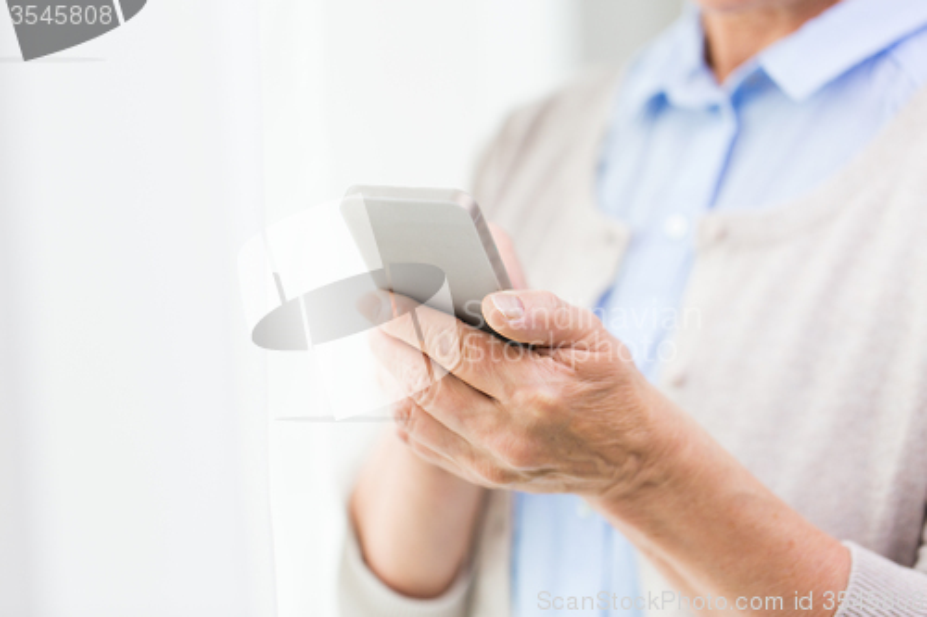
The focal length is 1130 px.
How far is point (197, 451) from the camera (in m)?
0.603
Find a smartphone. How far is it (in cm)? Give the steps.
Location: (427, 243)
Edge pixels: (345, 195), (510, 288)
Size in pixels = √((510 − 345)² + (288 − 195)²) = 189 px
Actual size ≈ 9.2 cm
Distance = focal length × actual size ÷ size in pixels = 1130 × 9.2 ÷ 189 = 55.0 cm
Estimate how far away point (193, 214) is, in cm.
60.3
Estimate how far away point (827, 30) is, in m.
0.792
